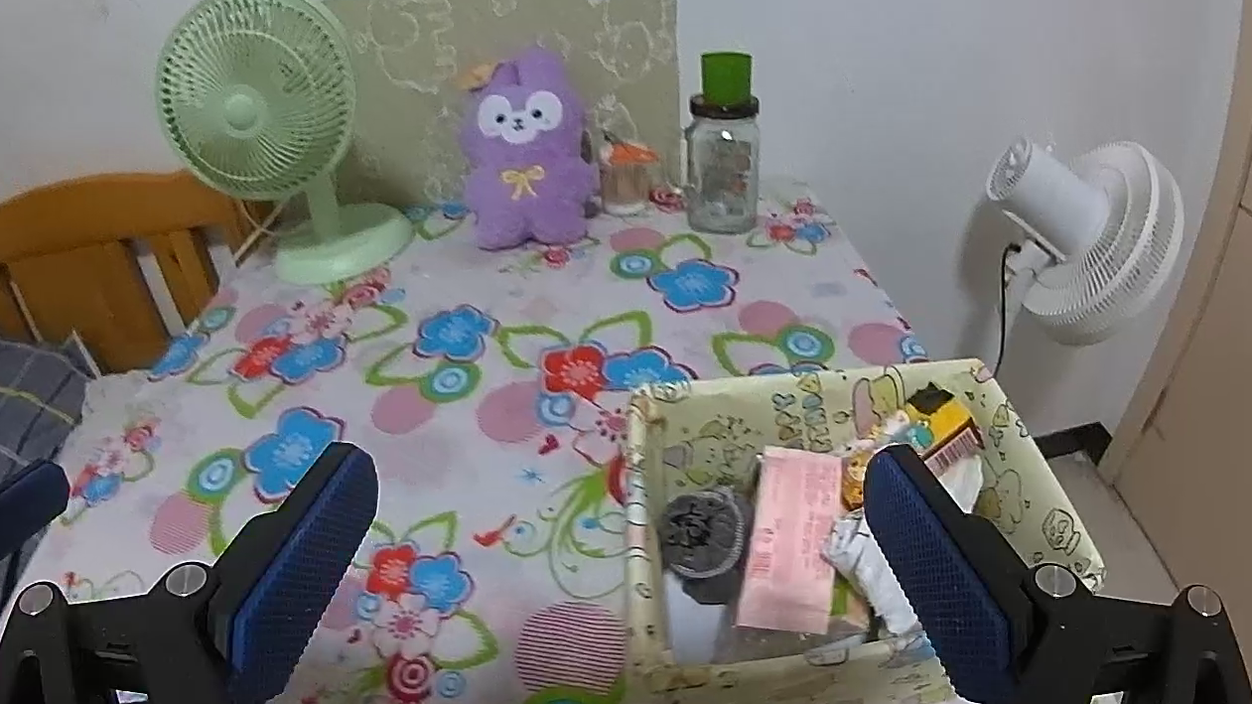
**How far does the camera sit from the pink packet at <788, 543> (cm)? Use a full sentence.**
From where the picture was taken, the pink packet at <788, 543> is about 24.5 cm away.

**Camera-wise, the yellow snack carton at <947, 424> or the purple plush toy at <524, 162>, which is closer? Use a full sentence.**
Of the yellow snack carton at <947, 424> and the purple plush toy at <524, 162>, the shallower in depth is the yellow snack carton.

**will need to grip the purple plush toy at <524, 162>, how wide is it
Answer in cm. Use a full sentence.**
Measured across, the purple plush toy at <524, 162> comes to 12.8 cm.

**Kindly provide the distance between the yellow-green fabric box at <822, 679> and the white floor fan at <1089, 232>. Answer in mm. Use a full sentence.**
The 3D distance between the yellow-green fabric box at <822, 679> and the white floor fan at <1089, 232> comes to 706 mm.

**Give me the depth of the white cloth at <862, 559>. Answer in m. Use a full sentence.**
The depth of the white cloth at <862, 559> is 0.227 m.

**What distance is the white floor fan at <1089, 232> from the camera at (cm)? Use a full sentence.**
The range from the camera to the white floor fan at <1089, 232> is 60.3 cm.

